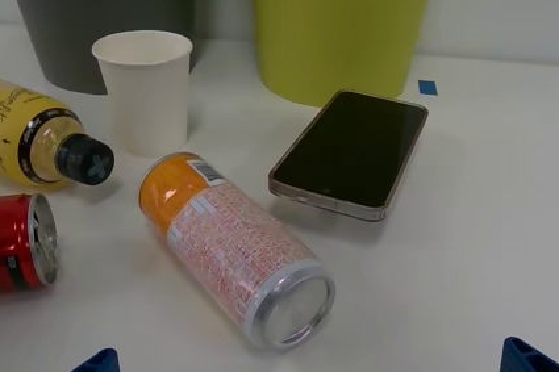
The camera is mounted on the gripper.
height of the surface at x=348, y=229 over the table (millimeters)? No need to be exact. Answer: Approximately 0 mm.
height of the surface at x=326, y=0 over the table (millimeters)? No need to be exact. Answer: Approximately 102 mm.
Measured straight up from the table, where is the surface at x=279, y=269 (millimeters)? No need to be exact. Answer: Approximately 51 mm.
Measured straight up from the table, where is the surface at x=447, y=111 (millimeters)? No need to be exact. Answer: Approximately 0 mm.
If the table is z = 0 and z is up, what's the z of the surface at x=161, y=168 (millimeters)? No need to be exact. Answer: Approximately 51 mm.
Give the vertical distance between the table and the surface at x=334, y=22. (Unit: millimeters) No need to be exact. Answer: Approximately 83 mm.
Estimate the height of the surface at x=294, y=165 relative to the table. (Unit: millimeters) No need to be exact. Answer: Approximately 40 mm.
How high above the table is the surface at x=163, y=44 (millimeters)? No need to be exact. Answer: Approximately 75 mm.
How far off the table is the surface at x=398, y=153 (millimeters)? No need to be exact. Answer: Approximately 39 mm.
